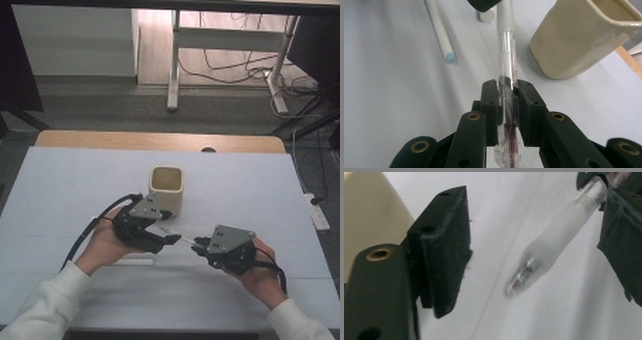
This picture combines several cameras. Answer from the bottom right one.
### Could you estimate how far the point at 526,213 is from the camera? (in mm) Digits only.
238

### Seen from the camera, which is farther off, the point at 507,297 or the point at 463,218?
point at 507,297

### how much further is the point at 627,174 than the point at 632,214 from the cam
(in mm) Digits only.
50

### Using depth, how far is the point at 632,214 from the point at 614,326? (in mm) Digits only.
126

